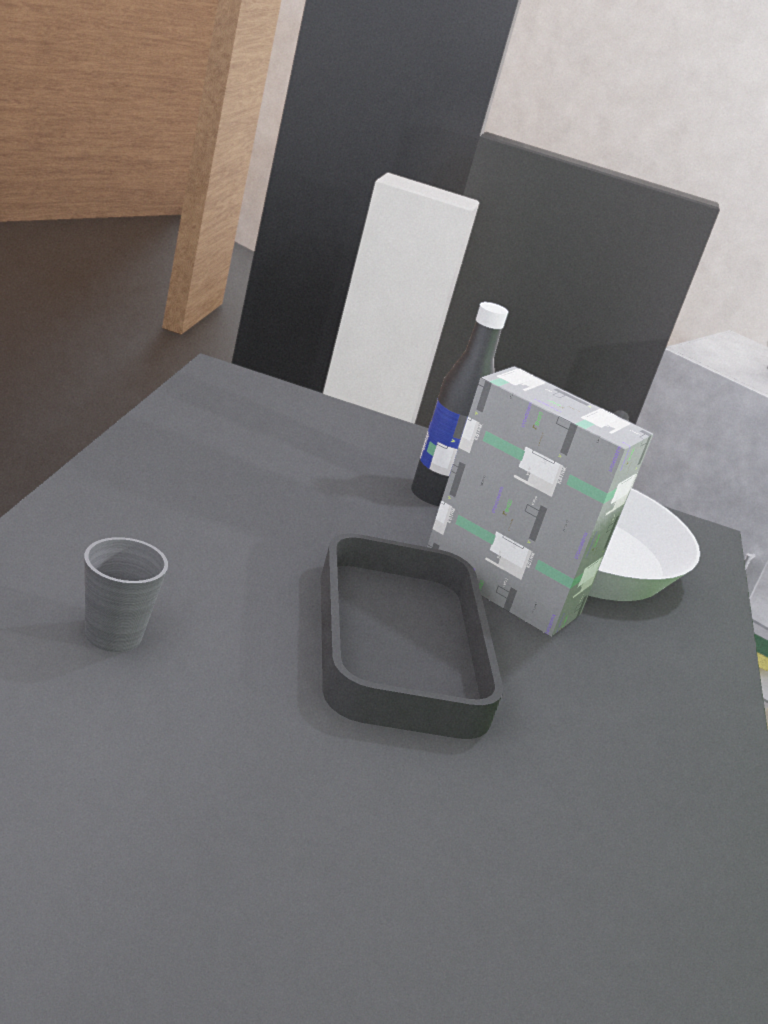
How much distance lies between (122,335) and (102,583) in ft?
9.269

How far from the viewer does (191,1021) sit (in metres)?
0.661

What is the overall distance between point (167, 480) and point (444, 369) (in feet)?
5.165

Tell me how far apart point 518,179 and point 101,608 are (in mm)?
1839

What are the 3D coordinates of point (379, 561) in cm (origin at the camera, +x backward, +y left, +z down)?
(-113.8, 0.4, 4.9)

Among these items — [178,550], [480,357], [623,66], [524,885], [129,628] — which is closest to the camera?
[524,885]

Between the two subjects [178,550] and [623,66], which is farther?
[623,66]

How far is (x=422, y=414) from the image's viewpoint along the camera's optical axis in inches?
108.69

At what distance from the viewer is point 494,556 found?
1.136 meters

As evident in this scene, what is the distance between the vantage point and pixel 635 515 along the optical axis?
1.364 metres

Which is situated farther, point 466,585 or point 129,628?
point 466,585

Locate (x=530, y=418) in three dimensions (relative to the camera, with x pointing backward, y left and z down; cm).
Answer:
(-107.3, -13.7, -8.7)

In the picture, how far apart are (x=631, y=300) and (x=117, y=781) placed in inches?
78.44

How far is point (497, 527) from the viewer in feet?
3.692

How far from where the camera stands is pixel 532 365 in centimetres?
265.1

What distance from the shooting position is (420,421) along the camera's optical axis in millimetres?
2769

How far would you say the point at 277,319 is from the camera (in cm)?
298.1
